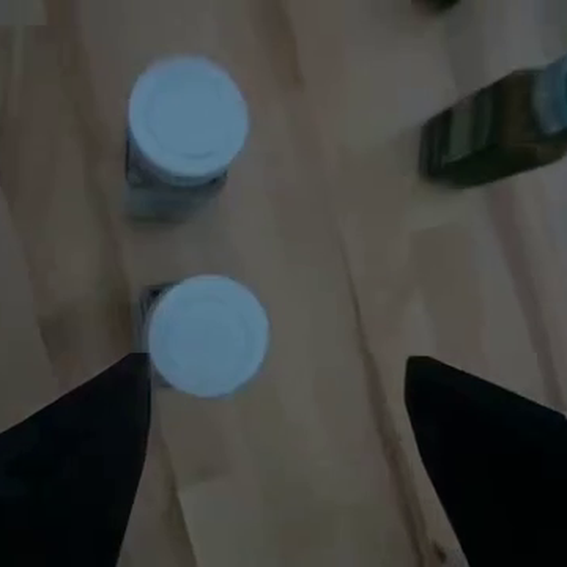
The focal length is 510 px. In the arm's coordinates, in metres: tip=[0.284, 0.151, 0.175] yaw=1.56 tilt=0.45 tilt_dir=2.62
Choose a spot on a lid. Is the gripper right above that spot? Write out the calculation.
Lid: at (208, 325)
Where the gripper would land: (217, 342)
Offset right in the picture ≈ -0.003 m
Offset up in the picture ≈ 0.006 m
Picture right, in the arm's axes = (cos(yaw), sin(yaw)) = (cos(1.56), sin(1.56)) = (0.011, 1.000)
Picture up, in the arm's axes = (-sin(yaw), cos(yaw)) = (-1.000, 0.011)
Move = offset right × picture right + offset up × picture up = -0.003 × (0.011, 1.000) + 0.006 × (-1.000, 0.011) = (-0.006, -0.003) m
New position = tip + move = (0.284, 0.151) + (-0.006, -0.003) = (0.278, 0.148) m
Distance to move = √((-0.006)² + (-0.003)²) = 0.007 m
Lined up (within 0.02 m)? 0.007 < 0.02, so yes
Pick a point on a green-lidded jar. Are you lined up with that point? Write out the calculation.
Green-lidded jar: at (547, 109)
Where the gripper would land: (217, 342)
Offset right in the picture ≈ 0.164 m
Offset up in the picture ≈ 0.107 m
Picture right, in the arm's axes = (cos(yaw), sin(yaw)) = (cos(1.56), sin(1.56)) = (0.011, 1.000)
Picture up, in the arm's axes = (-sin(yaw), cos(yaw)) = (-1.000, 0.011)
Move = offset right × picture right + offset up × picture up = 0.164 × (0.011, 1.000) + 0.107 × (-1.000, 0.011) = (-0.105, 0.165) m
New position = tip + move = (0.284, 0.151) + (-0.105, 0.165) = (0.179, 0.316) m
Distance to move = √((-0.105)² + 0.165²) = 0.196 m
Lined up (within 0.02 m)? 0.196 ≥ 0.02, so no
